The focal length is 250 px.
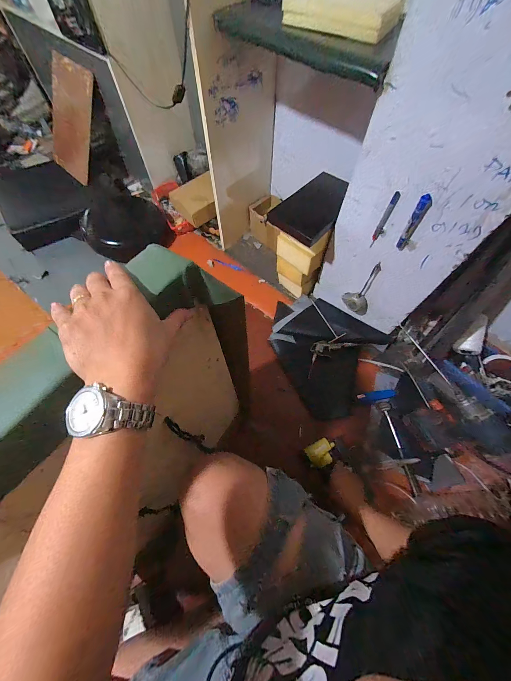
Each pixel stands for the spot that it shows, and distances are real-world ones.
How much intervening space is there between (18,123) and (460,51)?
1.987 m

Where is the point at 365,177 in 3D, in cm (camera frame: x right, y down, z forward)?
(25.7, -37.9, 59.1)

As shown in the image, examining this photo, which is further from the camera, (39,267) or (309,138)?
(39,267)

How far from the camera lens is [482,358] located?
32.60 inches

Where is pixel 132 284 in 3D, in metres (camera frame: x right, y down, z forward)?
(-0.132, -0.060, 0.274)

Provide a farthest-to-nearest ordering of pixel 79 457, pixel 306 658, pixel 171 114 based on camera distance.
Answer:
pixel 171 114 → pixel 306 658 → pixel 79 457

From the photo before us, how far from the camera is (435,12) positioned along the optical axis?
1.237ft

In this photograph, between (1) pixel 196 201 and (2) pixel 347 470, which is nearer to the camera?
(2) pixel 347 470

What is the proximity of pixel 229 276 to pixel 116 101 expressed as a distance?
2.712 feet

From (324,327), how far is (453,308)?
38.3 centimetres

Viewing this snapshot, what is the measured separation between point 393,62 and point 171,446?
80.3 centimetres

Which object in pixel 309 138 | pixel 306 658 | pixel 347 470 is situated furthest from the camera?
pixel 309 138

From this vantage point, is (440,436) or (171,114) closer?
(440,436)

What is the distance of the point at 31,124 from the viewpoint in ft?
4.533

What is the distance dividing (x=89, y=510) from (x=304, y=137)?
1.111 metres

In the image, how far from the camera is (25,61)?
4.167 ft

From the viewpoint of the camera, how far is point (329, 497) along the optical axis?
25.86 inches

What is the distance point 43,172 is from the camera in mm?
1320

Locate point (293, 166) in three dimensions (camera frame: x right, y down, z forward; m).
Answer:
(0.146, -0.662, 0.968)

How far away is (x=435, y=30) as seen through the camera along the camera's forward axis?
1.267 feet

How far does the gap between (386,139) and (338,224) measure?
225mm

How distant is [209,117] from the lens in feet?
2.341

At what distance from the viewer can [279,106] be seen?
2.755 ft
